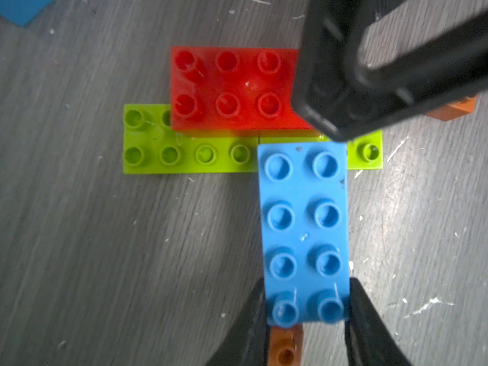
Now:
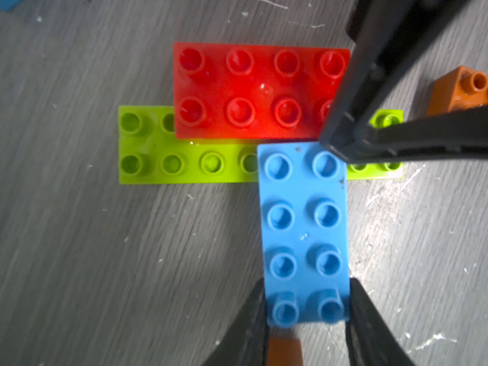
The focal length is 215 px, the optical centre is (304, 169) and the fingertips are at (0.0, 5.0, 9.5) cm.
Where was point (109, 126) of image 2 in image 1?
[115, 121]
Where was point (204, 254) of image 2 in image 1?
[206, 232]
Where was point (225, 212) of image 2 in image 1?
[223, 192]
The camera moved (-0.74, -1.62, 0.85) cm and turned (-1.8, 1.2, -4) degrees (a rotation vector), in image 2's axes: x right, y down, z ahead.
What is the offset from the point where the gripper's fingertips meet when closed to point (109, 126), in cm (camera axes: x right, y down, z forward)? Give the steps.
Match in image 1: (115, 121)
Lens distortion: small
Without the rotation = (115, 121) rotated by (1.8, -1.2, 4) degrees = (109, 99)
Parallax in y = 99 - 126 = -27 px
Pixels from centre = 99 - 169 = -70 px
Depth = (focal length * move down - pixels from centre * move ahead) / parallax = (215 * (-1.62) - (-70) * 0.85) / (-27) = (-348.3 - (-59.5)) / (-27) = -288.8 / (-27) = 10.7 cm
Right of the camera = (x - centre x) * depth / focal length = (109 - 304) * 10.7 / 215 = -9.7 cm
Down from the camera = (y - centre y) * depth / focal length = (126 - 169) * 10.7 / 215 = -2.1 cm
Offset = (right, down, depth) - fingertips = (-9.7, -2.1, 10.7) - (0.0, 5.0, 9.5) = (-9.7, -7.1, 1.2) cm
Between the fingers? no
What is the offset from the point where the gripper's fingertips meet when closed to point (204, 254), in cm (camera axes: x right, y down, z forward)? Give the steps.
Match in image 1: (206, 232)
Lens distortion: small
Without the rotation = (206, 232) rotated by (1.8, -1.2, 4) degrees = (197, 218)
Parallax in y = 218 - 254 = -36 px
Pixels from centre = 218 - 169 = 49 px
Depth = (focal length * move down - pixels from centre * move ahead) / parallax = (215 * (-1.62) - 49 * 0.85) / (-36) = (-348.3 - 41.65) / (-36) = -389.95 / (-36) = 10.8 cm
Right of the camera ~ -5.0 cm
Down from the camera ~ 4.0 cm
Offset = (right, down, depth) - fingertips = (-5.0, 4.0, 10.8) - (0.0, 5.0, 9.5) = (-5.0, -1.0, 1.3) cm
Between the fingers? no
